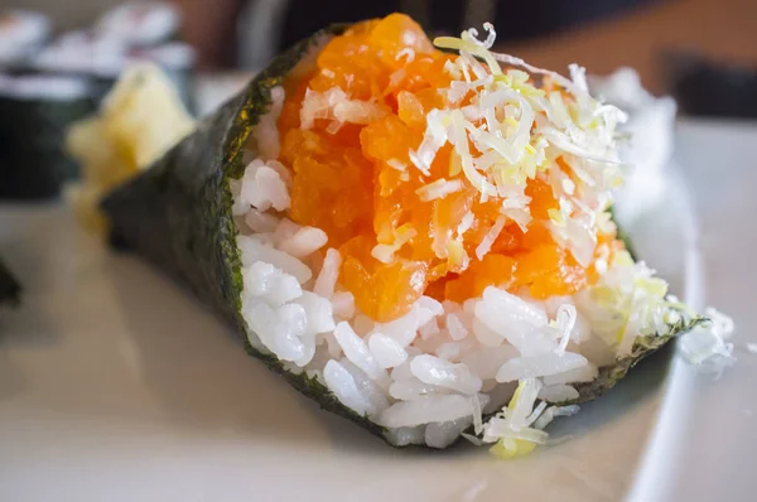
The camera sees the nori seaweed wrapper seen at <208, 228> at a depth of 6.1 inches.
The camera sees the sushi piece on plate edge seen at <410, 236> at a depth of 5.5 inches.
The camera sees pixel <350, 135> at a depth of 5.7 inches.
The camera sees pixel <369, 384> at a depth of 5.6 inches.
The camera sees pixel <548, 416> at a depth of 5.5 inches.
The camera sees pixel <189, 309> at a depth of 7.2 inches.
